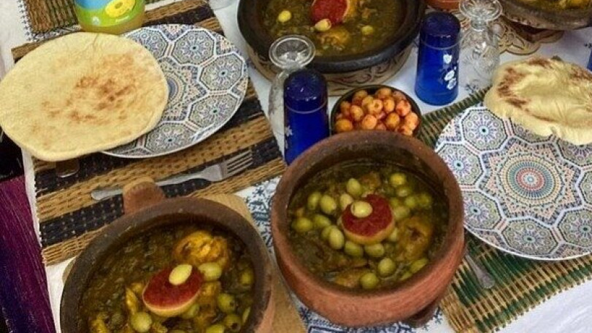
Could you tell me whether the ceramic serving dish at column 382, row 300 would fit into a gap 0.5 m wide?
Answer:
Yes.
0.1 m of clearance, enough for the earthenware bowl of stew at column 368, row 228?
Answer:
No.
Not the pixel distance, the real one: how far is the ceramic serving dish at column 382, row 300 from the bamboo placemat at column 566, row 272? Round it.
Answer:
0.3 m.
